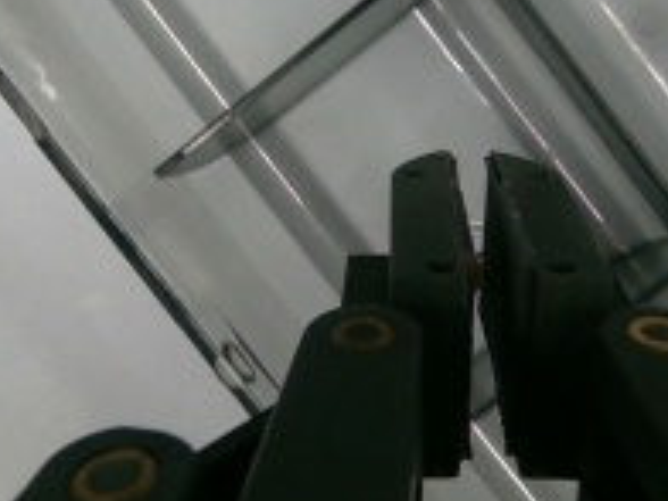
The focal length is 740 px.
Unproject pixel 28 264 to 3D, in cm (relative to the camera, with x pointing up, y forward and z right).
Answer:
(-0.2, 14.8, -5.8)

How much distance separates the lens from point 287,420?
5.7 cm

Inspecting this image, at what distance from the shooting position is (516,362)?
0.07 m

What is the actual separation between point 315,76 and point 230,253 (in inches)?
1.43

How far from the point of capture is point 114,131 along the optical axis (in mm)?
139

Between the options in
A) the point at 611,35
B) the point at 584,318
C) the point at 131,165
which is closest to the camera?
the point at 584,318

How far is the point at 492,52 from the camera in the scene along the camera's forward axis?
12.4 cm

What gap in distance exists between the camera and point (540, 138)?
12.5 cm

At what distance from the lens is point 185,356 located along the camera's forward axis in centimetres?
14.6

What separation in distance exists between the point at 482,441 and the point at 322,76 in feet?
0.24

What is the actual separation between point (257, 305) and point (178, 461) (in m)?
0.08

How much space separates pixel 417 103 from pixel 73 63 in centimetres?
6.3

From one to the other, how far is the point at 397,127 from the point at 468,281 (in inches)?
2.36

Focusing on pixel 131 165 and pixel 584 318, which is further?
pixel 131 165

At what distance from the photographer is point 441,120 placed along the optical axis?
0.13 m

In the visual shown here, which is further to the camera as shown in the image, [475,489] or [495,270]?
[475,489]

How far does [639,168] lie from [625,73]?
17mm

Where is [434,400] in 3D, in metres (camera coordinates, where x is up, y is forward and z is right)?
(-0.014, 0.072, 0.010)

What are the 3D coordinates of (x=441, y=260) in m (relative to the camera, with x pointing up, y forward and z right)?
(-0.001, 0.074, 0.011)

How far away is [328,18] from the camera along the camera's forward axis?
0.418 feet

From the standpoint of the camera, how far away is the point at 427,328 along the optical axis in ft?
0.23

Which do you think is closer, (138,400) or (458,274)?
(458,274)

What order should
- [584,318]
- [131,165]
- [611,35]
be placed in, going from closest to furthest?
1. [584,318]
2. [611,35]
3. [131,165]
